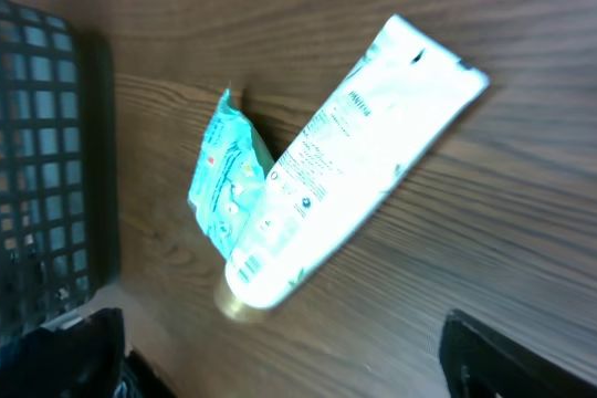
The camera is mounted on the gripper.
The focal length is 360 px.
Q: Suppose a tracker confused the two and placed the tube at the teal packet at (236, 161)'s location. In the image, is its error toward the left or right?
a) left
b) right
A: a
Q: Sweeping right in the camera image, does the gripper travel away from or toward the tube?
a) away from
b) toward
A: b
